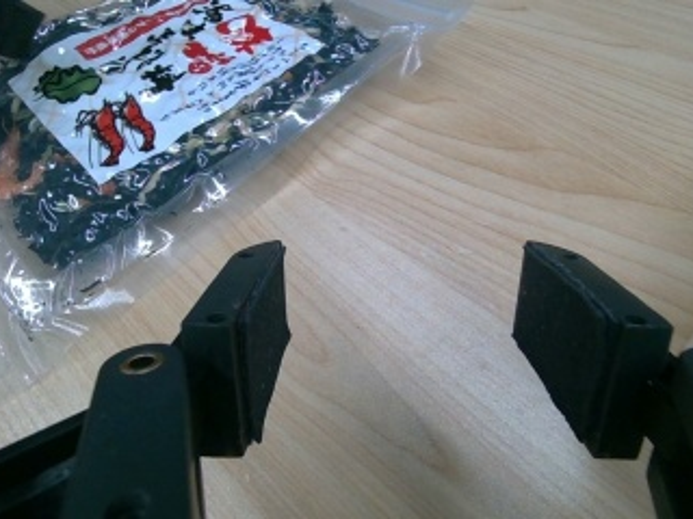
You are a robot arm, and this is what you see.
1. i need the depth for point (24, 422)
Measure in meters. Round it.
0.15 meters.
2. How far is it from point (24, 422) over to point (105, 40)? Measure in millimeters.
182 millimeters.
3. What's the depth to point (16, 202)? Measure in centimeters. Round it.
18 centimeters.
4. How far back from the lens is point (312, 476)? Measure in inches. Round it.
5 inches.
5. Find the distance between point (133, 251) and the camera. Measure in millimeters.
179 millimeters.
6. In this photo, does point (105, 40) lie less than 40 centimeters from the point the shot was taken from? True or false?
True.
